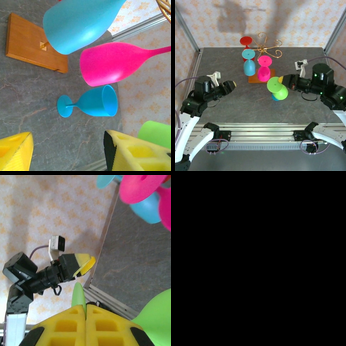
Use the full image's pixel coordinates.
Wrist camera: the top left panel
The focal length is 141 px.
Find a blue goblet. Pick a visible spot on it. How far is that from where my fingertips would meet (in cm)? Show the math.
Where the fingertips would meet: pixel (68, 137), depth ≈ 9.4 cm
Blue goblet: pixel (92, 103), depth ≈ 35.9 cm
Ahead = object depth − fingertip depth = 35.9 − 9.4 = 26.5 cm
Right of the fingertips ≈ 6.3 cm
Down from the fingertips ≈ 1.0 cm
Total distance = √(ahead² + right² + down²) = √(26.5² + 6.3² + 1.0²) = 27.3 cm
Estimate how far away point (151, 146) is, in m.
0.07
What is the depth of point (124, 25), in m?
0.85
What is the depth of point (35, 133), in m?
0.38
